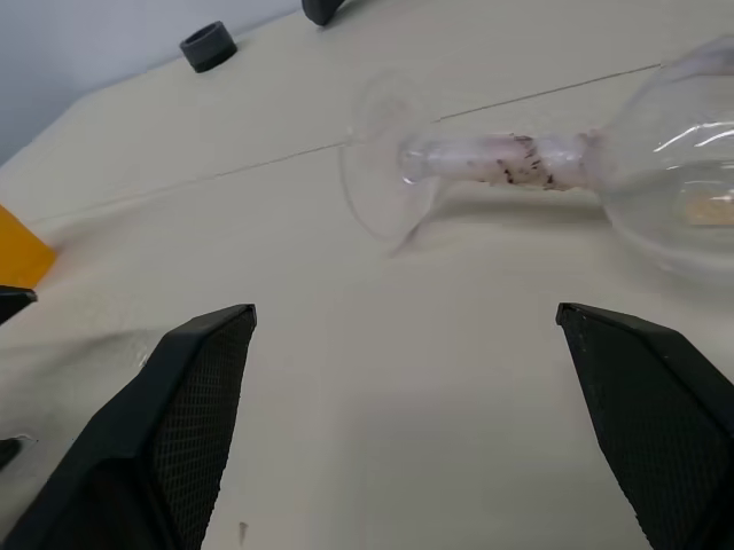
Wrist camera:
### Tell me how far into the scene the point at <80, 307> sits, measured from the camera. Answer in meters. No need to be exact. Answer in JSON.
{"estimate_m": 0.29}

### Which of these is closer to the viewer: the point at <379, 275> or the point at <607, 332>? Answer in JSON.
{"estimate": "point at <607, 332>"}

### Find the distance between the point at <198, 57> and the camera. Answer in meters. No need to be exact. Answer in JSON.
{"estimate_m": 0.54}

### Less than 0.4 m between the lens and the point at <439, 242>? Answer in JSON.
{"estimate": true}

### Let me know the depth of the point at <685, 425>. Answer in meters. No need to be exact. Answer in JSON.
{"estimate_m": 0.06}

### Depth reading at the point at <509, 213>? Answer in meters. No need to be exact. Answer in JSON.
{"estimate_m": 0.19}

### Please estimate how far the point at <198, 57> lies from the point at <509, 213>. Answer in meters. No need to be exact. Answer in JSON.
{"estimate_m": 0.49}

